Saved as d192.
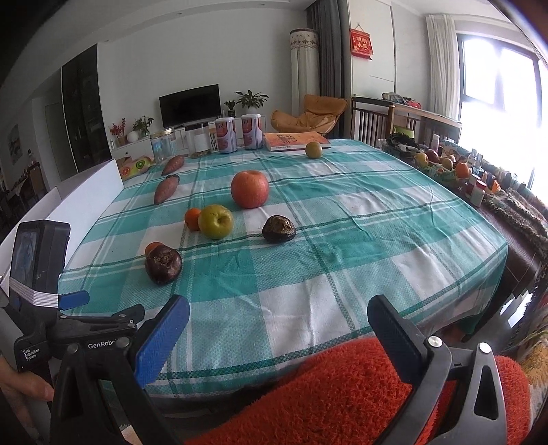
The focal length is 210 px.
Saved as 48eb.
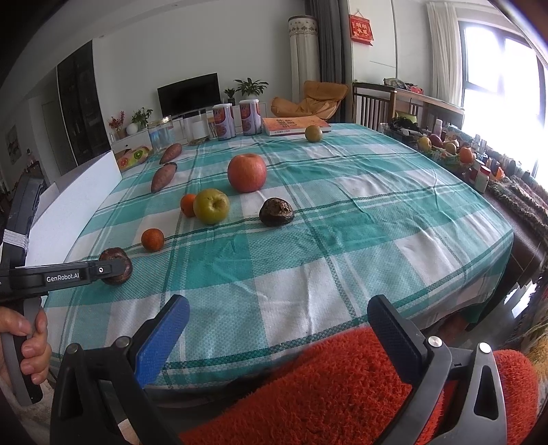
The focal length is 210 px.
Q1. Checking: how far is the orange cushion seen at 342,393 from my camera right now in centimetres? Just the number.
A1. 9.0

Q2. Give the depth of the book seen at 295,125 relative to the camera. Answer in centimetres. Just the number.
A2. 61.8

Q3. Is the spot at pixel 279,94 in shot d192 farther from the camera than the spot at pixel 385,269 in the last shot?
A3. yes

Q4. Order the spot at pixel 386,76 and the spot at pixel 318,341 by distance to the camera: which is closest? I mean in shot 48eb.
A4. spot at pixel 318,341

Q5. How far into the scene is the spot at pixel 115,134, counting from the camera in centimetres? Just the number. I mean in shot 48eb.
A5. 221.6

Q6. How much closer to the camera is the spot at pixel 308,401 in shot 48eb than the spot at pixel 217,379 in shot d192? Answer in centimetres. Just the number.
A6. 5.4

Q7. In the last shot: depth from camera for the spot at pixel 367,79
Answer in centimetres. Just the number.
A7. 187.8

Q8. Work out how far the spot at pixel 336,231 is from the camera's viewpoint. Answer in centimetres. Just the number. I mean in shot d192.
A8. 29.6

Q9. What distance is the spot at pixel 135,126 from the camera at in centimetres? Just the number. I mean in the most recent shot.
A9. 221.3

